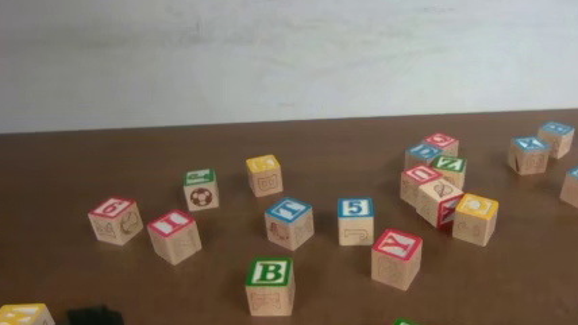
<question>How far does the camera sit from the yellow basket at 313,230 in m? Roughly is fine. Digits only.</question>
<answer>No yellow basket in view.</answer>
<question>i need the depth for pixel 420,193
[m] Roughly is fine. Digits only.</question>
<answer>0.39</answer>
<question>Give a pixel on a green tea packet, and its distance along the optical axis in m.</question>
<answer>Not in the image.</answer>
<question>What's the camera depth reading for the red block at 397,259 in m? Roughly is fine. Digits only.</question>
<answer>0.31</answer>
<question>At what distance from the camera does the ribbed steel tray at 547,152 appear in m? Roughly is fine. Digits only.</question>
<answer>Not in view.</answer>
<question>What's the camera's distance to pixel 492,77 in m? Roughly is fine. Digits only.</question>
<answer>0.58</answer>
